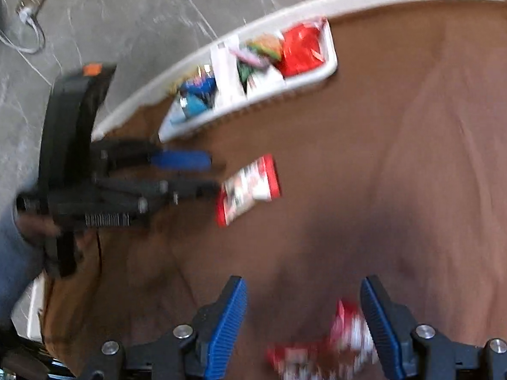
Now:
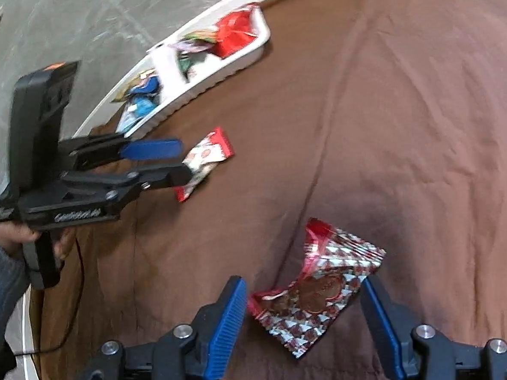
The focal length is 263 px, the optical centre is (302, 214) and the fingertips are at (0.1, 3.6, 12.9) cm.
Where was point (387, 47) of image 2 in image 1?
[455, 110]
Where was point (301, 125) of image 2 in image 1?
[354, 179]
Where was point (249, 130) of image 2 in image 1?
[300, 167]
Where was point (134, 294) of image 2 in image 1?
[154, 303]
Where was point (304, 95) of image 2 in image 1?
[362, 141]
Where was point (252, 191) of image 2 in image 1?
[292, 237]
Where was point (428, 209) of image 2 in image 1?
[450, 304]
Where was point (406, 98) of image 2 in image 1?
[462, 180]
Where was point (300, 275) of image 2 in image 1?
[322, 340]
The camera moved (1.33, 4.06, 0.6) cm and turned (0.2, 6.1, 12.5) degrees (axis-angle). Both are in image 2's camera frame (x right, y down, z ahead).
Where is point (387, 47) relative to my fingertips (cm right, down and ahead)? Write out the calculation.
Match in image 1: (455, 110)
Lens distortion: too large to triangulate
Depth ≈ 21.1 cm
Right of the camera ≈ 8.3 cm
Down from the camera ≈ -16.3 cm
Offset = (right, down, depth) - fingertips = (8.3, -16.3, 21.1) - (0.1, 3.6, 12.9) = (8.2, -19.9, 8.2) cm
Would the fingertips close on that exact spot? no
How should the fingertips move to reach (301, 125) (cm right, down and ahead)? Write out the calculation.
Match in image 1: (354, 179)
Lens distortion: too large to triangulate
Depth ≈ 21.0 cm
Right of the camera ≈ -0.1 cm
Down from the camera ≈ -7.4 cm
Offset = (right, down, depth) - fingertips = (-0.1, -7.4, 21.0) - (0.1, 3.6, 12.9) = (-0.2, -11.0, 8.1) cm
Would the fingertips close on that exact spot? no
